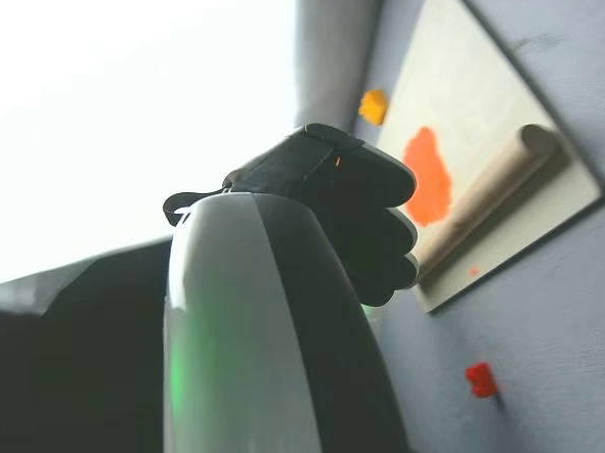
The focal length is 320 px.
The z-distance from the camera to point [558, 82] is 5.7 inches.
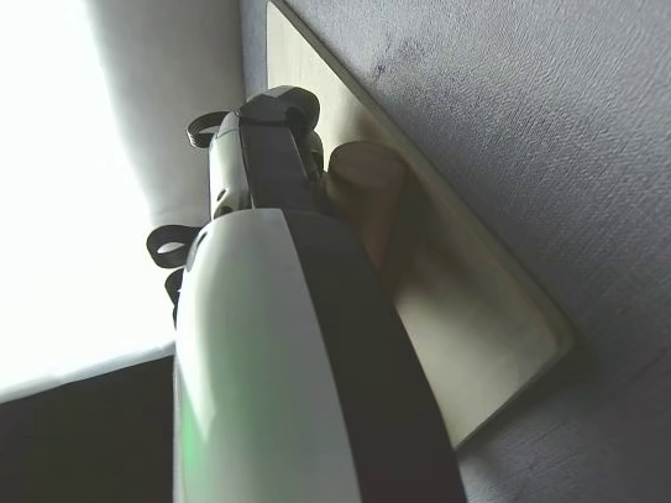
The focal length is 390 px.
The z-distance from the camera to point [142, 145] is 13.6 inches.
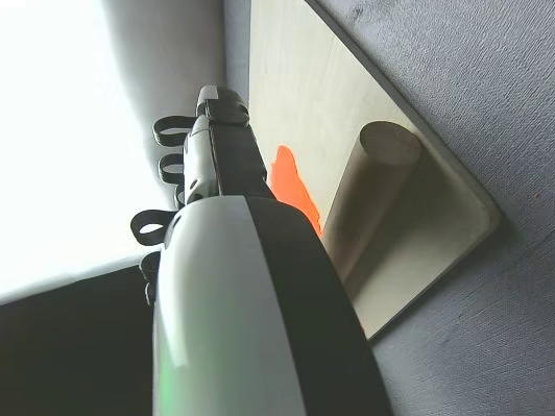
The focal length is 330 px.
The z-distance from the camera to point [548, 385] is 4.2 inches.
